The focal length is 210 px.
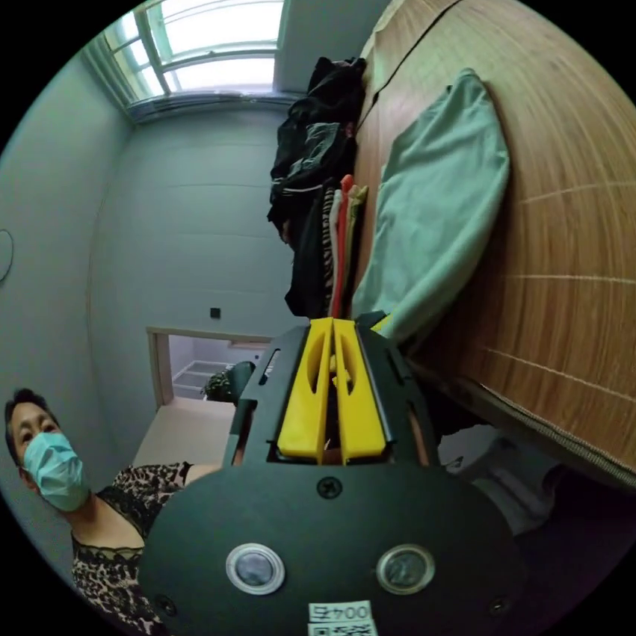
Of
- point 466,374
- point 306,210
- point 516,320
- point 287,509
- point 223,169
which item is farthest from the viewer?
point 223,169

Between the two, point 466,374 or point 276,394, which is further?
point 466,374

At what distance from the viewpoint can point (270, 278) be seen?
220.4 centimetres

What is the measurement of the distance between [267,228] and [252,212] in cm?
25.2

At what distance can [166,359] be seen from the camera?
2.31 metres

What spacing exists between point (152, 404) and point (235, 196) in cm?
275.0

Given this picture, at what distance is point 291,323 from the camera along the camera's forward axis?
7.516ft

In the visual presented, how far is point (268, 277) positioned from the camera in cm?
219.9

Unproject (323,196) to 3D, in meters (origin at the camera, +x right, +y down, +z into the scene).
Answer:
(0.013, -0.371, 0.586)

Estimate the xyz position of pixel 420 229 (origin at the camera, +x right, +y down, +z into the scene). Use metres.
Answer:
(0.155, -0.139, 0.283)

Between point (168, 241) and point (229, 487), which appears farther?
point (168, 241)

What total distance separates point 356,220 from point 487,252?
0.50 metres

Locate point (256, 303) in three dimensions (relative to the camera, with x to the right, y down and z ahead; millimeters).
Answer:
(-663, -166, 2217)

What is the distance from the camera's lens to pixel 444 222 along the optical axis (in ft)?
0.76

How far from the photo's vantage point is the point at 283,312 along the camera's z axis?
227.2cm

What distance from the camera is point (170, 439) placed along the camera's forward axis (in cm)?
171.5

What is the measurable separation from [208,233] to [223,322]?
984 millimetres

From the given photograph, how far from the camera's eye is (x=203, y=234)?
6.627ft

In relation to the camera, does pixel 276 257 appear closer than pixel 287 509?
No

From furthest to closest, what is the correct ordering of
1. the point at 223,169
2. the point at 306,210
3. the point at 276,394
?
1. the point at 223,169
2. the point at 306,210
3. the point at 276,394

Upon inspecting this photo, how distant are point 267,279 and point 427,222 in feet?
6.80

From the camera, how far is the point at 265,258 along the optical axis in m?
2.17

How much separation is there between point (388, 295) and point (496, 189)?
243 millimetres
